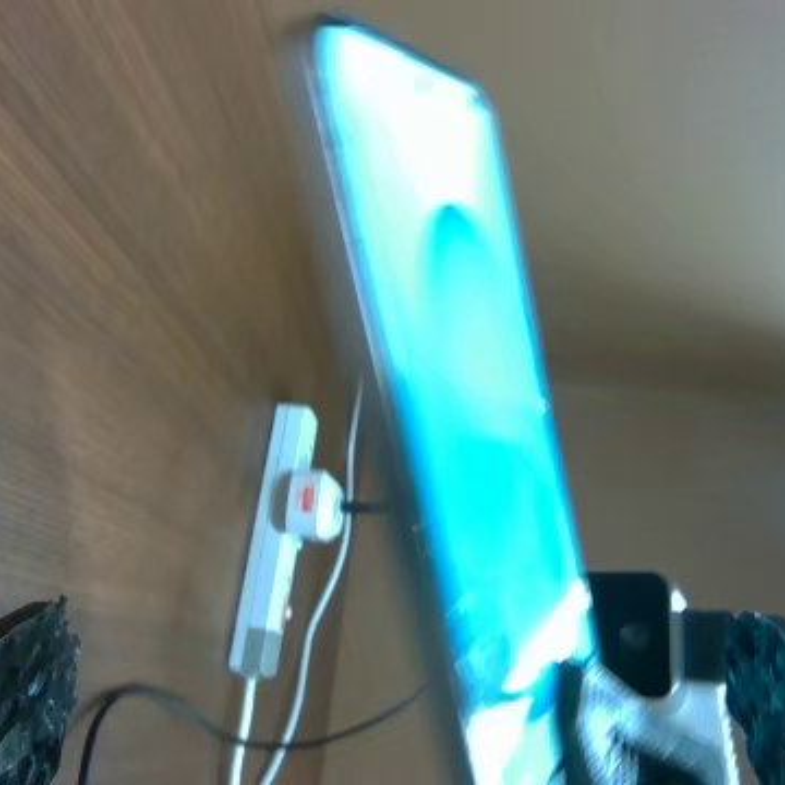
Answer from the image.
Sorting items by how far they are from the camera, closest first, does the phone come after the socket? No.
Interpolating halfway from the socket toward the phone, is the new point to the right or left of where you started? Right.
If this picture were rotated 180 degrees, would the phone end up to the left or right of the socket? Left.
Does the phone fail to be nearer the lens than the socket? No.
